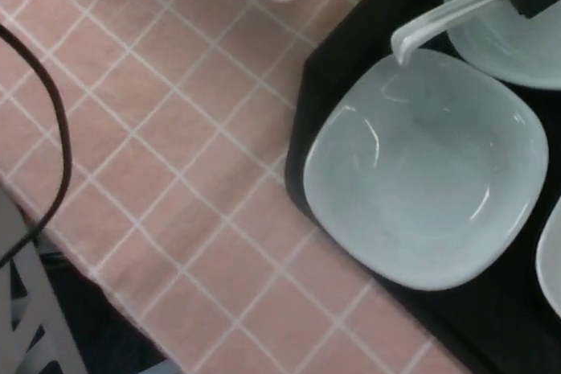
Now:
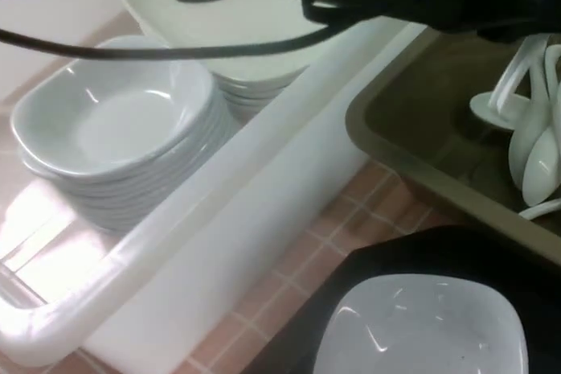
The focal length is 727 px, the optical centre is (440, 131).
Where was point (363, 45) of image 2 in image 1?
out of view
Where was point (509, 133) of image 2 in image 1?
out of view
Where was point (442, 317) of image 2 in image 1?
out of view
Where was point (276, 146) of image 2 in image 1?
out of view
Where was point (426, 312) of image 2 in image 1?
out of view
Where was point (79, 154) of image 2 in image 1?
out of view
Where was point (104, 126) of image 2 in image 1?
out of view
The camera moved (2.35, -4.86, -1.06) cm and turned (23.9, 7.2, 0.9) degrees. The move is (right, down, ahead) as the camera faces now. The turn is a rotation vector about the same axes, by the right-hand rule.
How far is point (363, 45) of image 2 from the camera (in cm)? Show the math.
In image 1: out of view, so can't triangulate
Depth by eye ~ 47.7 cm
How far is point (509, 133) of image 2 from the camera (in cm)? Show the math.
In image 1: out of view, so can't triangulate
Depth by eye ~ 59.3 cm
